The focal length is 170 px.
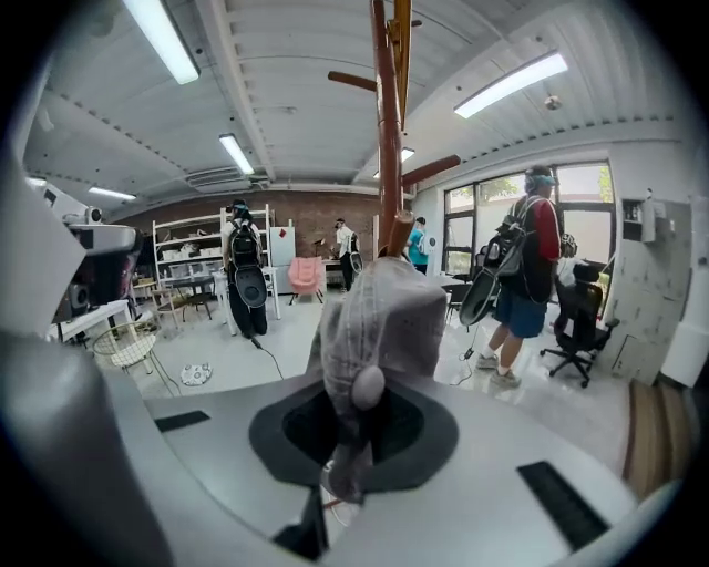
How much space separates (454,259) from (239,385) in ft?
14.68

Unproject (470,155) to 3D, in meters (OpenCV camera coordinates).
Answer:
(2.151, -2.448, 2.354)

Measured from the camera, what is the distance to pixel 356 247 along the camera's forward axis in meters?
3.48

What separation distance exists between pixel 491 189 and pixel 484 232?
86.7 centimetres

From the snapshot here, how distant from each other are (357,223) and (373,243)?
2.340ft

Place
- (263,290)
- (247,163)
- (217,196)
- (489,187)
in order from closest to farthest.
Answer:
(263,290)
(247,163)
(489,187)
(217,196)

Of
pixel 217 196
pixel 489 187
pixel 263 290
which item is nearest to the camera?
pixel 263 290

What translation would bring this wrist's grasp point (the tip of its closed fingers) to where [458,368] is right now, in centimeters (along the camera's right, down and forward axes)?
(97.4, 75.4, 125.8)

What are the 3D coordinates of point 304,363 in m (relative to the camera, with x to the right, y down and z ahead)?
(-0.527, 0.795, 1.537)

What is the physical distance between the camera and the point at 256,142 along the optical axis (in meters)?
1.89

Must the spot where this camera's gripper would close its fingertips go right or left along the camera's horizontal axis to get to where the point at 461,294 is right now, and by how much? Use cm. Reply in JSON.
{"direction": "right", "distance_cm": 124.3}

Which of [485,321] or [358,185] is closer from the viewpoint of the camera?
[485,321]

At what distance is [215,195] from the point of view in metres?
3.27

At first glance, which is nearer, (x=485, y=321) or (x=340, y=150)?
(x=485, y=321)

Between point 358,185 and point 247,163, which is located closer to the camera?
point 247,163

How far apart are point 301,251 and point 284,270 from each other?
0.87 m

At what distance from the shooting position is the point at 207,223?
3.21 meters

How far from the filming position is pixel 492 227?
8.665ft

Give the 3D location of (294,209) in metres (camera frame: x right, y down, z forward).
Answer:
(-1.608, -1.901, 3.929)

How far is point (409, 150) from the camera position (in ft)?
6.68

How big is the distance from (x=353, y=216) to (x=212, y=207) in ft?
12.57

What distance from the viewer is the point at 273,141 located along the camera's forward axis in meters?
2.15

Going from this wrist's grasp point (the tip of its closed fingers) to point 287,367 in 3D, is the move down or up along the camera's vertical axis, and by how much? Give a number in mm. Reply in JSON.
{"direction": "down", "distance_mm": 757}

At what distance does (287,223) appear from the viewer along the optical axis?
3960mm

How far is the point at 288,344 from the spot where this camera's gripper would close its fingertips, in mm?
2008

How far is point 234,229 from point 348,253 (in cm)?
224.8

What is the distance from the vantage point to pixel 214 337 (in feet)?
5.89
